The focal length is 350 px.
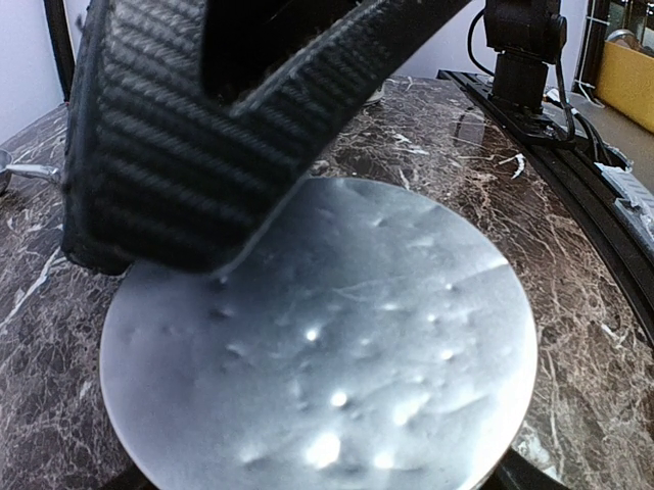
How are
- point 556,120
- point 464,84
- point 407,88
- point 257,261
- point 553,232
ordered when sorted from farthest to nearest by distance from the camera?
point 464,84 → point 407,88 → point 556,120 → point 553,232 → point 257,261

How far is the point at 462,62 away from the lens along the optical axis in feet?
1.74

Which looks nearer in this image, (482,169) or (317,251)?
(317,251)

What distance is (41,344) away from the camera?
126mm

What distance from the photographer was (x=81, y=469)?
3.40 inches

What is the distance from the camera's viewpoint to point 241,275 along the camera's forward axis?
6.7cm

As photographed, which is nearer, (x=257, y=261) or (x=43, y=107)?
(x=257, y=261)

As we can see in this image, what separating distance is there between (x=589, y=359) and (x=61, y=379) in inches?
8.88

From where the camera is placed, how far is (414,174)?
23.4cm

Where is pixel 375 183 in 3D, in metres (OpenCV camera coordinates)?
(0.015, -0.016, 0.088)

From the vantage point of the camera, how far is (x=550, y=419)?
0.10m

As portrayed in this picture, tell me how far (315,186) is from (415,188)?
148 mm

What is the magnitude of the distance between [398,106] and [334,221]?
1.048 feet

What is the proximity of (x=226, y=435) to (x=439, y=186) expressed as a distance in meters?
0.21

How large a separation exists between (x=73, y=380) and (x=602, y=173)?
404 millimetres

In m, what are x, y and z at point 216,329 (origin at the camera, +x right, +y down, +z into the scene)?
(-0.018, 0.014, 0.058)

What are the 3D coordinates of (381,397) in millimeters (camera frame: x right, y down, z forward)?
(9, 22, 48)

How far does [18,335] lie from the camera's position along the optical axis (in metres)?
0.13

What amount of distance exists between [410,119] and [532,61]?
15.8 centimetres

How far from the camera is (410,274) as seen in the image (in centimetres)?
6.5

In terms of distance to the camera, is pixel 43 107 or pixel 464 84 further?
pixel 43 107

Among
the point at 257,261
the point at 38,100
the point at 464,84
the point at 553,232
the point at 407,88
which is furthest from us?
the point at 38,100

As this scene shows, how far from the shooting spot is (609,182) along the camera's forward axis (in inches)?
9.13
